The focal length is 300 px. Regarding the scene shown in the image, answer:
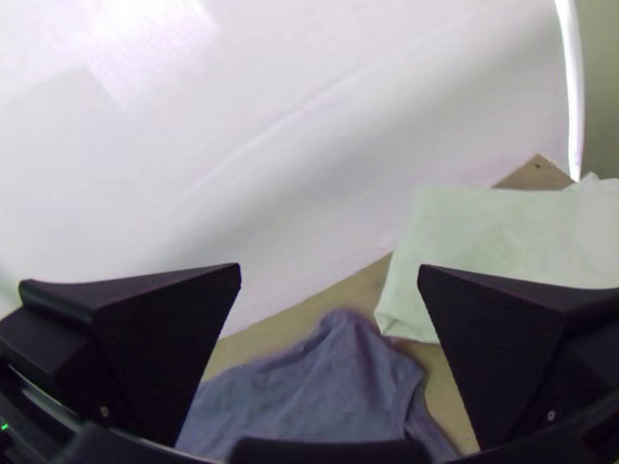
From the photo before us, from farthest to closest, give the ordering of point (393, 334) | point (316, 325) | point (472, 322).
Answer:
1. point (316, 325)
2. point (393, 334)
3. point (472, 322)

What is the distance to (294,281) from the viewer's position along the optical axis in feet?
1.75

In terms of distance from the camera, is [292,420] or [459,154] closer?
[292,420]

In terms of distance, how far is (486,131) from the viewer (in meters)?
0.42

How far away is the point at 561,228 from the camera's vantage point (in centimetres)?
22.1

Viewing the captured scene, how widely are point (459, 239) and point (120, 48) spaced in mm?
445

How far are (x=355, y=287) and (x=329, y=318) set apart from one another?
56 millimetres

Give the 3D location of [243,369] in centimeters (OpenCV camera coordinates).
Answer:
(-10.3, 21.4, 41.3)

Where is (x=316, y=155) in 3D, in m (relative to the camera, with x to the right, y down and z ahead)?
(0.010, -0.104, 0.397)

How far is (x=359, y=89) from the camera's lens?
0.35 meters

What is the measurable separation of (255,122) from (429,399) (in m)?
0.38

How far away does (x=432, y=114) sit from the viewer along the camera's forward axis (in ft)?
1.27

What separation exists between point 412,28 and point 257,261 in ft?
1.40

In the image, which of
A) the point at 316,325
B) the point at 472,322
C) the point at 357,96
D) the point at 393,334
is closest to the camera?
the point at 472,322

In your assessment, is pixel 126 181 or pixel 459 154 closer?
pixel 126 181

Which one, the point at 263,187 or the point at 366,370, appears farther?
the point at 263,187

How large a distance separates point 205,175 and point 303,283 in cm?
26.3

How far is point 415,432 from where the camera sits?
0.792 ft

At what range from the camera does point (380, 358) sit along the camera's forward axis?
320 millimetres

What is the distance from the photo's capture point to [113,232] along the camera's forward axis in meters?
0.40

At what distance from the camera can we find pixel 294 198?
0.43 metres

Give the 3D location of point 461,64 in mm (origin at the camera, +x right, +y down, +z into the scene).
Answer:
(223, -244, 341)

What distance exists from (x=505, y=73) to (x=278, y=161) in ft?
1.32
